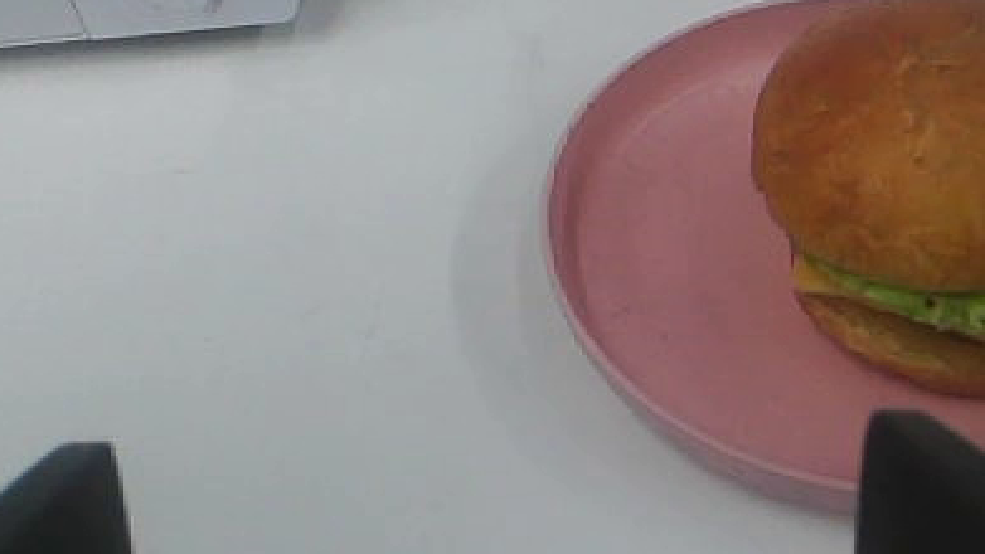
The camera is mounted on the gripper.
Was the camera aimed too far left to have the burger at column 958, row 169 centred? yes
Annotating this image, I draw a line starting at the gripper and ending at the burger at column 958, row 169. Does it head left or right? right
